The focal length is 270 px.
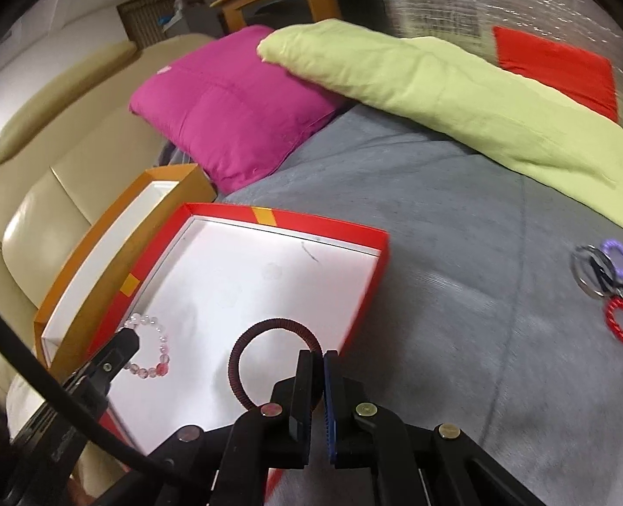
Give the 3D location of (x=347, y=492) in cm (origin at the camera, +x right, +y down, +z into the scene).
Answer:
(2.2, 14.3, 11.2)

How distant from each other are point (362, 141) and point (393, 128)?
0.188ft

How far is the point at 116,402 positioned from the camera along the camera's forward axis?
0.20 metres

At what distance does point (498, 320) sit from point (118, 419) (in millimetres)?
364

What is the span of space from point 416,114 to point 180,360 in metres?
0.39

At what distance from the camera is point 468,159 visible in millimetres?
294

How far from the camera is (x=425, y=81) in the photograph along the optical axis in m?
0.27

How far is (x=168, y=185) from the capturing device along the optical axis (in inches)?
14.98

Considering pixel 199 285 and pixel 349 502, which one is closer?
pixel 349 502

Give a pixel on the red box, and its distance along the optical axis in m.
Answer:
(310,221), 0.229 m

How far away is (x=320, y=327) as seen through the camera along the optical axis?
0.19 meters

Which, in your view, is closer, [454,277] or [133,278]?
[454,277]

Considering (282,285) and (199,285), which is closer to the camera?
(282,285)

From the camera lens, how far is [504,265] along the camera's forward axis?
7.43 inches

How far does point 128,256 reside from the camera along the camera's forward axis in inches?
10.61

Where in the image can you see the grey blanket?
(462, 242)

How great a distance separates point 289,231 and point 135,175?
0.41m

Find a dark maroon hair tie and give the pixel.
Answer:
[262,329]

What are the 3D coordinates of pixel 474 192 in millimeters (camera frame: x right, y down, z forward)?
(180, -73, 254)

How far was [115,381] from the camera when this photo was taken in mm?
211
